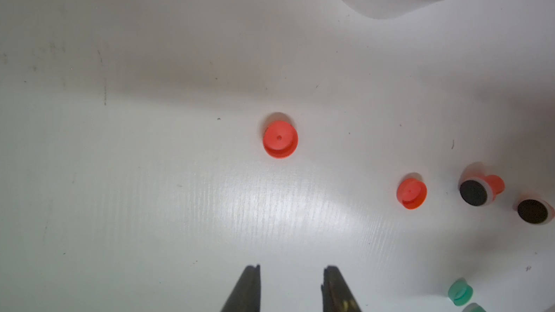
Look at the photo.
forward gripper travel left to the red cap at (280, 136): 9.8 centimeters
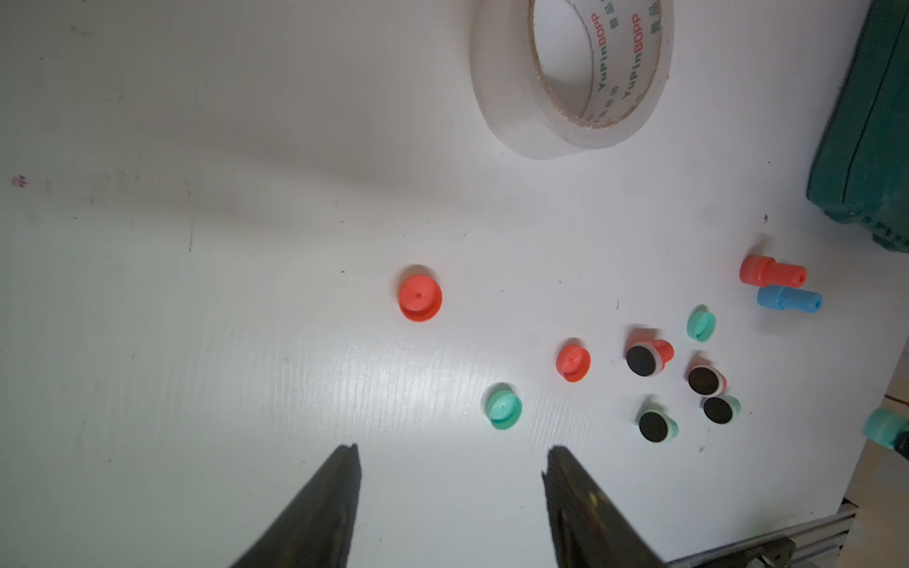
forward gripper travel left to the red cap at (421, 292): 10.6 centimeters
